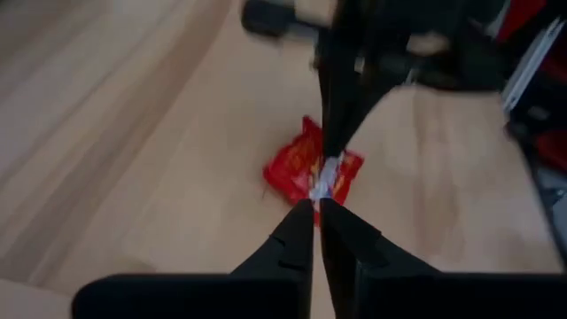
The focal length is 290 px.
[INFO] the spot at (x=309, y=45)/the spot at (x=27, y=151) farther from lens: the spot at (x=309, y=45)
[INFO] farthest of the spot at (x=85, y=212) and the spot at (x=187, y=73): the spot at (x=187, y=73)
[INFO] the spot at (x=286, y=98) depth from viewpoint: 283 mm
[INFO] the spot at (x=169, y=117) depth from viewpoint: 220 mm
